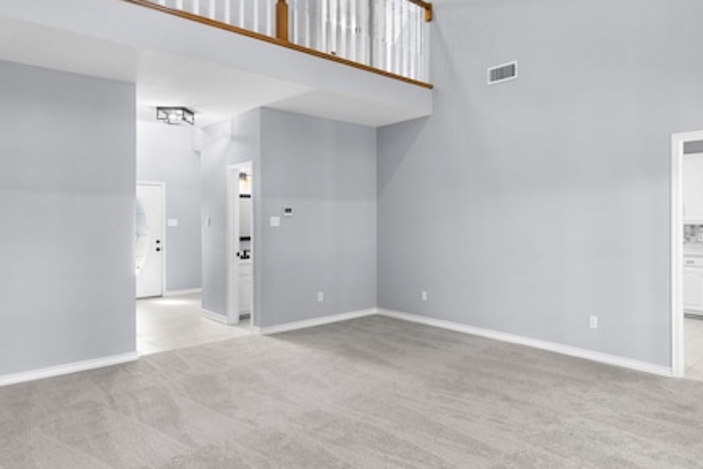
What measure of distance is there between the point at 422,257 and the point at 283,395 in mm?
2948

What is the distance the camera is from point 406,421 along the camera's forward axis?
127 inches

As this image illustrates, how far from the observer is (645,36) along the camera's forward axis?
151 inches

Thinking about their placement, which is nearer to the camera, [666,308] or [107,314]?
[666,308]

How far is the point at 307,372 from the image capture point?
171 inches

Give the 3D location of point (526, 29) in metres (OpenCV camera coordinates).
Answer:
(1.95, -2.28, 4.82)

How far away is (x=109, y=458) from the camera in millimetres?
2968

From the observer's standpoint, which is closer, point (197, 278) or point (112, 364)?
point (112, 364)

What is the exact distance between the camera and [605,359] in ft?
13.9

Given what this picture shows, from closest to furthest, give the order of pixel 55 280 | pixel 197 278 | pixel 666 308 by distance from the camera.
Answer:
pixel 666 308 < pixel 55 280 < pixel 197 278

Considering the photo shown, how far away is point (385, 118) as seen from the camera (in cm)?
617

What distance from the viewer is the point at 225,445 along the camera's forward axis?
303cm

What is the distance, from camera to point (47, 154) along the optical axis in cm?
451

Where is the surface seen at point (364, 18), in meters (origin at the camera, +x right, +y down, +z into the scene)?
(0.17, -2.52, 5.29)

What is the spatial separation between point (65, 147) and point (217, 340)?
2.50 m

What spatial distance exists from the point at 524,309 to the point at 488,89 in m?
2.58

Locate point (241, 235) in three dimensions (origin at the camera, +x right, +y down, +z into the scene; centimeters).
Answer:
(-167, -1, 758)

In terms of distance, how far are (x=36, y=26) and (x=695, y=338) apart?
6.81 meters

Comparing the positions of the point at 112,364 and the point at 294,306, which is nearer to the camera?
the point at 112,364

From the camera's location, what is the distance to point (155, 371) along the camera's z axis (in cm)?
458

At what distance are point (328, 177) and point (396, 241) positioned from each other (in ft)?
4.32

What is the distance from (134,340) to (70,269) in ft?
2.97

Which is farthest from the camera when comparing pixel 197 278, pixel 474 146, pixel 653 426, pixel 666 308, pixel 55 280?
pixel 197 278
